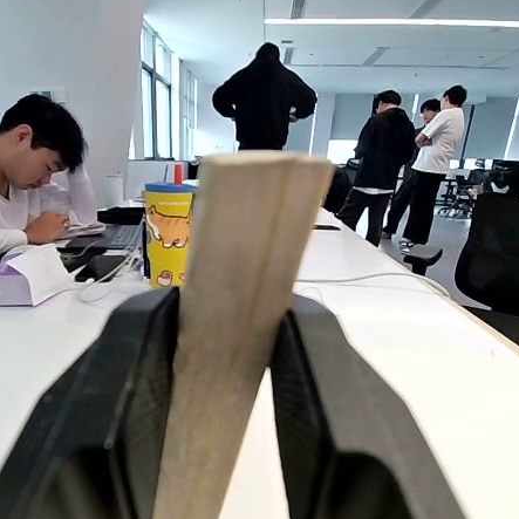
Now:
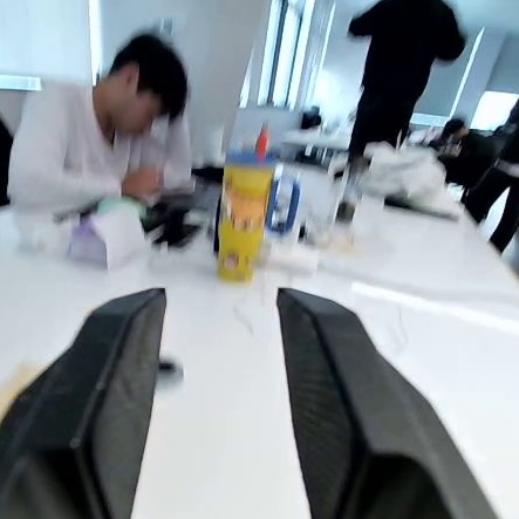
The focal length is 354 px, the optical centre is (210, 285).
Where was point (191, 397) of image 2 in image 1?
hidden
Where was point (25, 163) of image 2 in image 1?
out of view
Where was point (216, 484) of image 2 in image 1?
hidden
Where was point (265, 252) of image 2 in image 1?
hidden
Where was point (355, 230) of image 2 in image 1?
hidden
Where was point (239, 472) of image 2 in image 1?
hidden
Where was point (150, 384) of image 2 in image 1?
on the gripper
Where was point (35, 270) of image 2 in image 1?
out of view
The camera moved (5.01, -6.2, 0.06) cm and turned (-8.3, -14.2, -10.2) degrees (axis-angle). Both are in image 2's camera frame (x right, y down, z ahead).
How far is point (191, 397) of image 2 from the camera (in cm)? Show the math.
In image 1: hidden, so can't triangulate
Depth ~ 37.8 cm
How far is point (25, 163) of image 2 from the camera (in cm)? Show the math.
In image 1: out of view, so can't triangulate
Depth ~ 87.7 cm
